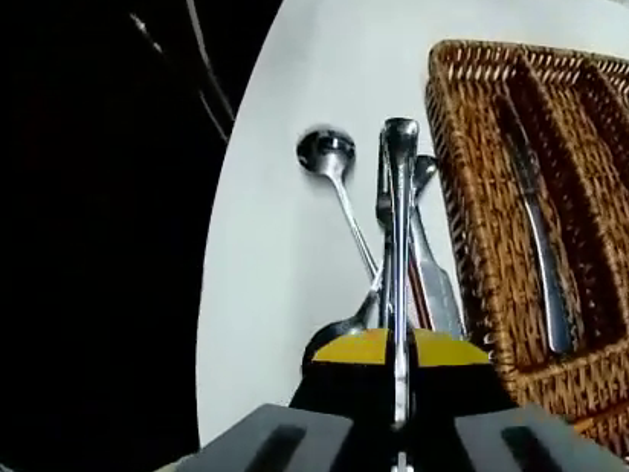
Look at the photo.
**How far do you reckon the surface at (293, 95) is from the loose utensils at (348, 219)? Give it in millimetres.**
About 145 mm apart.

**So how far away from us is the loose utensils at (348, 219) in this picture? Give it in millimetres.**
It's roughly 224 mm from the lens.

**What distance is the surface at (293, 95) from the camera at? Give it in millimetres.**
I'd estimate 289 mm.

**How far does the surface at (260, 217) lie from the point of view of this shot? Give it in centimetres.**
Approximately 24.2 cm.

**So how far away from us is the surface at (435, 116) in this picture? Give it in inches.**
About 8.8 in.

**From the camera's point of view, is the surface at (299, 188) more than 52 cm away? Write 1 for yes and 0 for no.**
0

